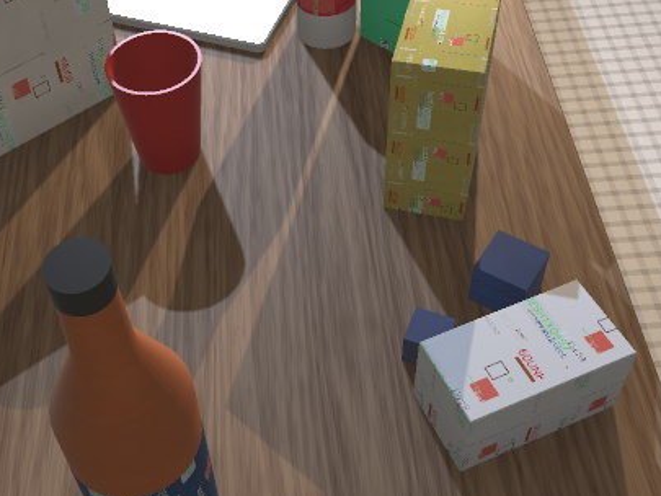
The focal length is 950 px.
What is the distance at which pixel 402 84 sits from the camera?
69.9cm

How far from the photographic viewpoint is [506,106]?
2.905ft

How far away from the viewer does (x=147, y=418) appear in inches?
18.02

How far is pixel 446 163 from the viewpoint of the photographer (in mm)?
753

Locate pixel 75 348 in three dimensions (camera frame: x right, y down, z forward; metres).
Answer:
(-0.115, 0.046, 0.424)

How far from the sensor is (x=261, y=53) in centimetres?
93.7

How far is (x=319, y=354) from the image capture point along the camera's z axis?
722 mm

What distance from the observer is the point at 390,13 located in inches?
35.42

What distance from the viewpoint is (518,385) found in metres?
0.63

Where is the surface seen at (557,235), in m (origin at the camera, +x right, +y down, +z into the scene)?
(0.181, -0.011, 0.792)
